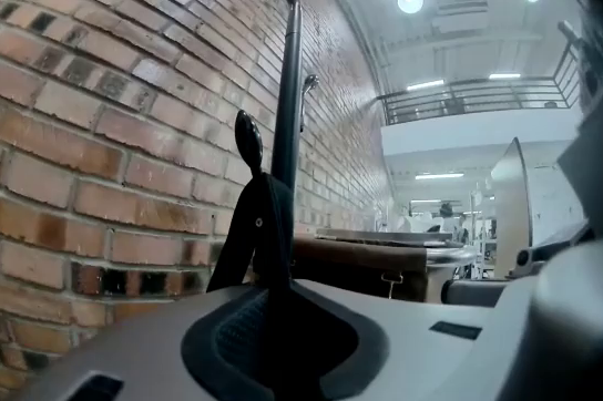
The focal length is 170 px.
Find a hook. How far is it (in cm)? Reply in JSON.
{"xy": [247, 134], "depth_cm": 12.0}
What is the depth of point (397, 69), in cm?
359.7
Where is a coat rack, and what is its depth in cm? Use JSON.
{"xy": [288, 96], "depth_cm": 15.8}
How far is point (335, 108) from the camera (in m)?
0.953
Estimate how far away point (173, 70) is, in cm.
26.2
